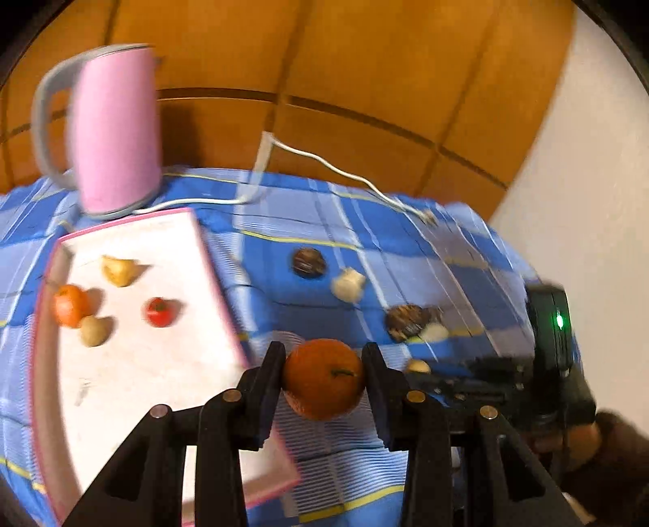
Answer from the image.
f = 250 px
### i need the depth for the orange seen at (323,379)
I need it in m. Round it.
The estimated depth of the orange seen at (323,379) from the camera is 0.10m.

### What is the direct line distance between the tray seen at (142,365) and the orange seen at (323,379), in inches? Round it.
The distance from the tray seen at (142,365) to the orange seen at (323,379) is 6in.

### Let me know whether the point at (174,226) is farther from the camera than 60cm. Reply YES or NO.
NO

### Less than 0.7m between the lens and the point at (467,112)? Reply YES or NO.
YES

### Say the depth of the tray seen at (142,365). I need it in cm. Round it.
The tray seen at (142,365) lies at roughly 15cm from the camera.

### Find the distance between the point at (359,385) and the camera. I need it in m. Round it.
The estimated depth of the point at (359,385) from the camera is 0.10m.

